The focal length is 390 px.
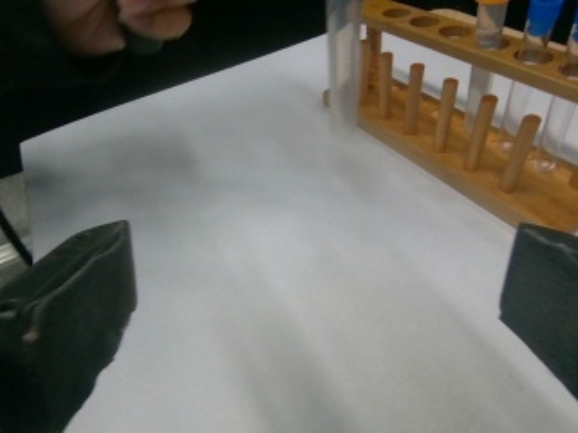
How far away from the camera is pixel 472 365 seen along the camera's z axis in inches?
8.19

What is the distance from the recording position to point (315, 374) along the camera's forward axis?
0.698 feet

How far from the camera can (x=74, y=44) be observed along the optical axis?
22.5 cm

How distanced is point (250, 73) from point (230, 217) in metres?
0.237

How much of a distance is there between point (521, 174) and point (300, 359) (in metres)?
0.201

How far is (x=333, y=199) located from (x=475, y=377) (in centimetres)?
15.2

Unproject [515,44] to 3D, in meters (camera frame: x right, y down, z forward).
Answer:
(0.152, -0.116, 0.266)

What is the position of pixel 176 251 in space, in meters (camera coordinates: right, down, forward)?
(-0.082, 0.026, 0.284)

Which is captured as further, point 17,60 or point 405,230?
point 405,230

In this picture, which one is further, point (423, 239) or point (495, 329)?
point (423, 239)

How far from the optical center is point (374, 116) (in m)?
0.347

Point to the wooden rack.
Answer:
[472, 136]

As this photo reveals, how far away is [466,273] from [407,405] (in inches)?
3.63

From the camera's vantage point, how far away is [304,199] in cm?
30.7

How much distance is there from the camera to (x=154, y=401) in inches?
8.31

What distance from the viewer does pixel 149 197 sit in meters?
0.329

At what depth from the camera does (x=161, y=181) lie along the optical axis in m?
0.342

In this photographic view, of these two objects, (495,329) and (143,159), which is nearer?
(495,329)
